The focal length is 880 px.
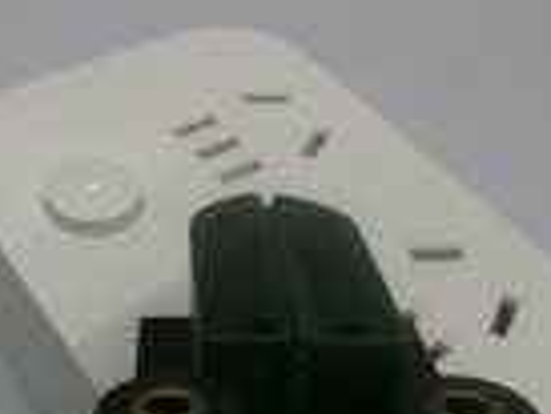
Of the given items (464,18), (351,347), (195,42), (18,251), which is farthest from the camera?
(464,18)

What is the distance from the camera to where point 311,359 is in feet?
0.266

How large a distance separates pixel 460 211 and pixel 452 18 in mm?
114

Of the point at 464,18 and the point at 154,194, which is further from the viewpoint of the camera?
the point at 464,18

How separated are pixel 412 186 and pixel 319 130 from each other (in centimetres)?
1.9

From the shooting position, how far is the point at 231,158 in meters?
0.141

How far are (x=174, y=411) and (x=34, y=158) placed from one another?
7.3cm

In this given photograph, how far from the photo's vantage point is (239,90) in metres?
0.155

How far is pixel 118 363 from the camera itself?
10.7cm

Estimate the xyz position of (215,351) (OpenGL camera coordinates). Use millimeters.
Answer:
(-6, -14, -81)

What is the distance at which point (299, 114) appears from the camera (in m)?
0.151

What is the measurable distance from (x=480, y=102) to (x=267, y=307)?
0.139 m

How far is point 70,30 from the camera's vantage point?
0.220m

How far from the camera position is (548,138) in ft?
0.672

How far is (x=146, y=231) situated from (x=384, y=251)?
0.035 meters

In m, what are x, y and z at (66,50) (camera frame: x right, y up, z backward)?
(-0.051, 0.037, -0.213)

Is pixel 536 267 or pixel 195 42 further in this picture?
pixel 195 42

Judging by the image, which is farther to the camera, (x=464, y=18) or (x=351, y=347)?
(x=464, y=18)

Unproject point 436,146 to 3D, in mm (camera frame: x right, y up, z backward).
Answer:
(35, 13, -199)

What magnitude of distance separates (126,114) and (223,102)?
1.7cm

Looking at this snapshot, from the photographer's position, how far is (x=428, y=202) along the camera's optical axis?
0.138 metres

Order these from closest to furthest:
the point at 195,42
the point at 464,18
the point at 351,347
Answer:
the point at 351,347 → the point at 195,42 → the point at 464,18

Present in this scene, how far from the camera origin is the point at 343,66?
219 mm
